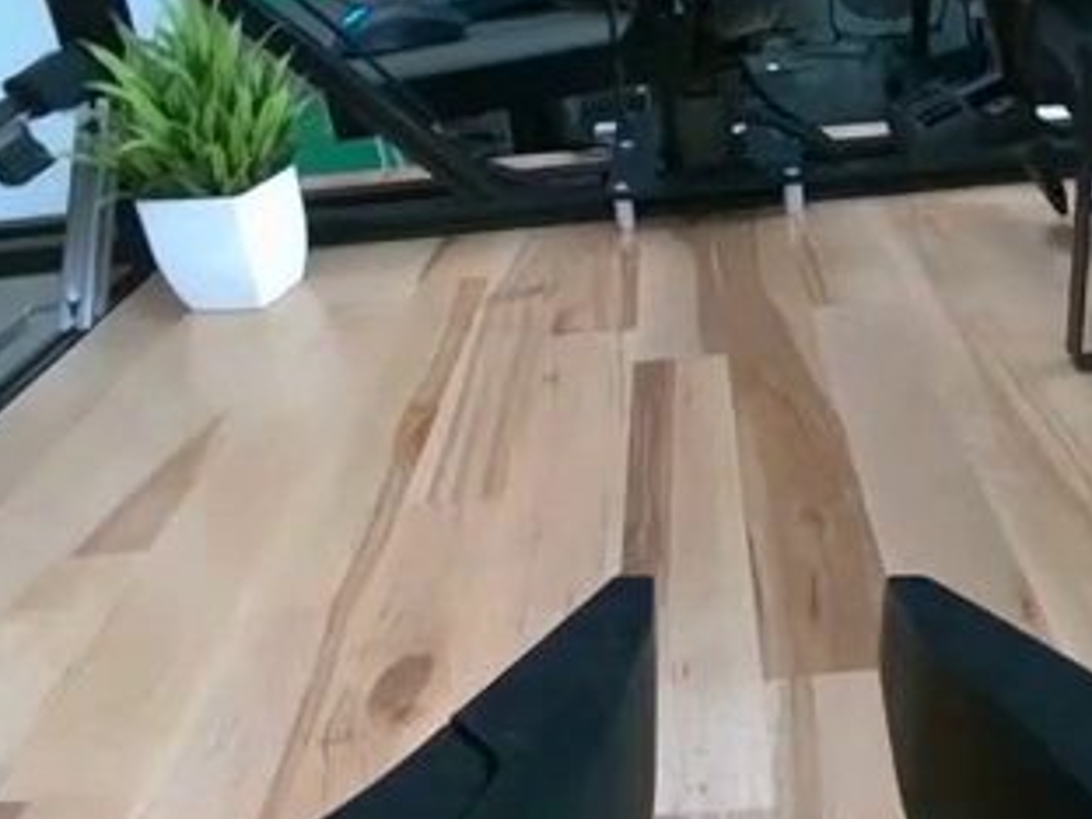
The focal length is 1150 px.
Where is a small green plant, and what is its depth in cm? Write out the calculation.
Location: (208, 96)
Opposite edges: (109, 162), (268, 53)
Span in the image = √((268 − 109)² + (162 − 53)²) = 193 px
Physical span ≈ 9.9 cm
Depth = focal length × physical span ÷ span in the image = 1150 × 9.9 ÷ 193 = 59.0 cm
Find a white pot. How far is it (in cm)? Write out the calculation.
Location: (229, 246)
Opposite edges: (160, 262), (307, 231)
Span in the image = √((307 − 160)² + (262 − 231)²) = 150 px
Physical span ≈ 8.1 cm
Depth = focal length × physical span ÷ span in the image = 1150 × 8.1 ÷ 150 = 62.1 cm
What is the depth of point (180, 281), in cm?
64.0
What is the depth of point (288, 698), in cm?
35.1
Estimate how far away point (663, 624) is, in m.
0.367
